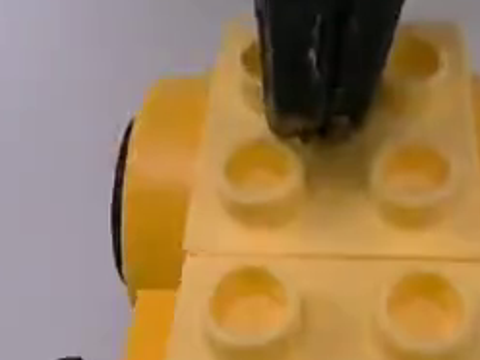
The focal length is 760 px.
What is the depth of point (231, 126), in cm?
8.6
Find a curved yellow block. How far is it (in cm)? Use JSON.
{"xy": [167, 128], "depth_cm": 9.6}
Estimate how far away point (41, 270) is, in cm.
12.2
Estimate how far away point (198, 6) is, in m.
0.17
